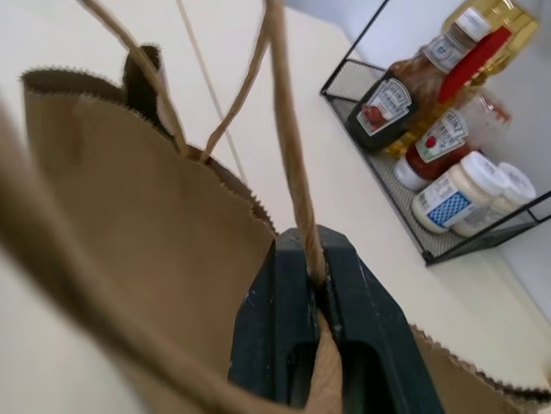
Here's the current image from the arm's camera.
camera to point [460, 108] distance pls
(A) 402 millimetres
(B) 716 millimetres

(A) 402 millimetres

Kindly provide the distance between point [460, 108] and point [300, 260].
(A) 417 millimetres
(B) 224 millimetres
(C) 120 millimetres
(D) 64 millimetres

(A) 417 millimetres

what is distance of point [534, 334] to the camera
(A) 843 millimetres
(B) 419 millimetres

(B) 419 millimetres

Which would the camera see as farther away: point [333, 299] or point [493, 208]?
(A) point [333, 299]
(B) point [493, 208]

(B) point [493, 208]

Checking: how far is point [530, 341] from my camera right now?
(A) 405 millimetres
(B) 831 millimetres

(A) 405 millimetres

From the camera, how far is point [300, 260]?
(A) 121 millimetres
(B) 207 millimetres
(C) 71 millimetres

(C) 71 millimetres

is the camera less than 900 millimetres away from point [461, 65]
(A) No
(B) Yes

(B) Yes

